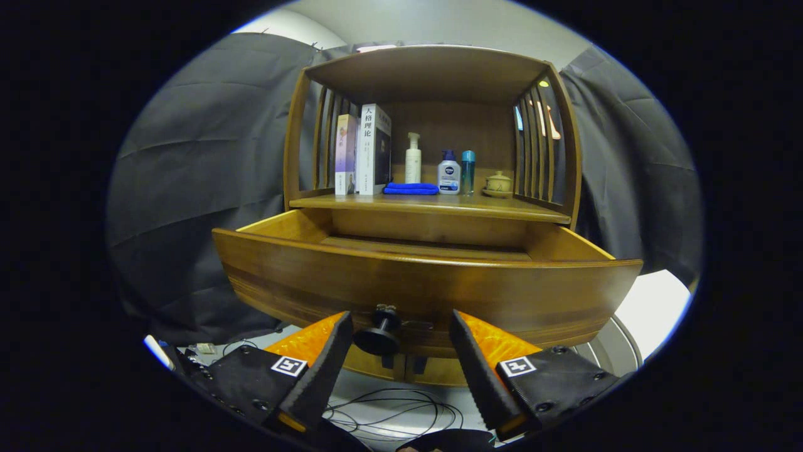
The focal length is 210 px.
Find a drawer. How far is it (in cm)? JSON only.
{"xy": [319, 262], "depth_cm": 16.1}
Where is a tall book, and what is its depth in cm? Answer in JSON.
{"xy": [374, 127], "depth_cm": 42.6}
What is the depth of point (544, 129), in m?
0.337
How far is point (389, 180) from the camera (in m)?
0.607
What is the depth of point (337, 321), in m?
0.121
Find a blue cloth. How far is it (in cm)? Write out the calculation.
Pixel: (394, 189)
Endpoints: (384, 188), (438, 189)
Size in the image = √((438 − 384)² + (189 − 188)²) = 54 px
Real size ≈ 13.3 cm
Depth = focal length × real size / size in the image = 210 × 13.3 / 54 = 51.7 cm
